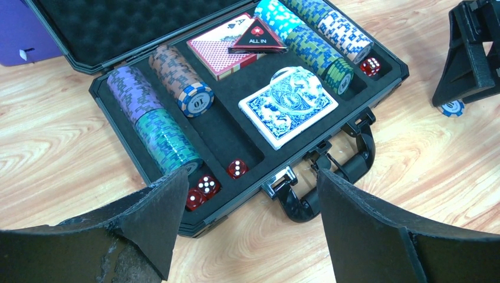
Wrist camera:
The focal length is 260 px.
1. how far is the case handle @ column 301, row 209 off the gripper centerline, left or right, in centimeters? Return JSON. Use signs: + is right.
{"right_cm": 4.9}
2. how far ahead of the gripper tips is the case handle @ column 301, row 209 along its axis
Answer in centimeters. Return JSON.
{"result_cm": 3.4}
